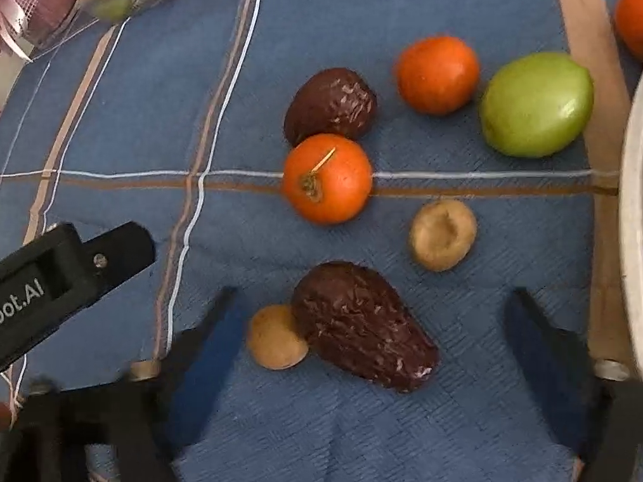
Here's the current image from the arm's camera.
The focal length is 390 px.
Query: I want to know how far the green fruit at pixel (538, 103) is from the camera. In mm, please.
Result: 127 mm
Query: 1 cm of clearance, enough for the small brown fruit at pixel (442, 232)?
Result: no
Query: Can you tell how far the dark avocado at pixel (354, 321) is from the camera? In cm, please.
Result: 12.1 cm
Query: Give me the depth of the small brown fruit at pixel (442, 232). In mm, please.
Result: 132 mm
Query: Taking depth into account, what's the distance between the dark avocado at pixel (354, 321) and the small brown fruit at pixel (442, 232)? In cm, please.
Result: 4.2 cm
